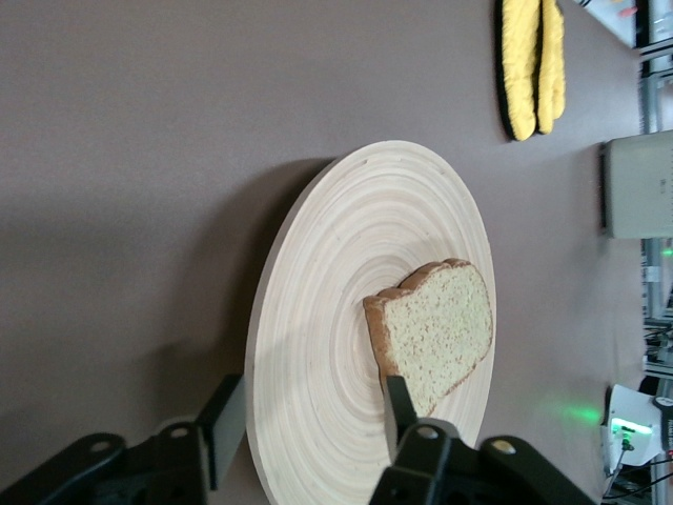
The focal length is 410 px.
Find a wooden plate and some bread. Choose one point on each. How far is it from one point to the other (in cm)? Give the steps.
Wooden plate: pixel (389, 209), depth ≈ 31.7 cm
Bread: pixel (431, 323), depth ≈ 34.6 cm
Difference across the image ≈ 10.1 cm
Depth difference = 34.6 - 31.7 = 2.9 cm
Distance = sqrt(difference across the image^2 + depth difference^2) = sqrt(10.1^2 + 2.9^2) = 10.5 cm
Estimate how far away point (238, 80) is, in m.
0.25
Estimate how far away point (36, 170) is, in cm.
17.5
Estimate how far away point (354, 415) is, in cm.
30.5
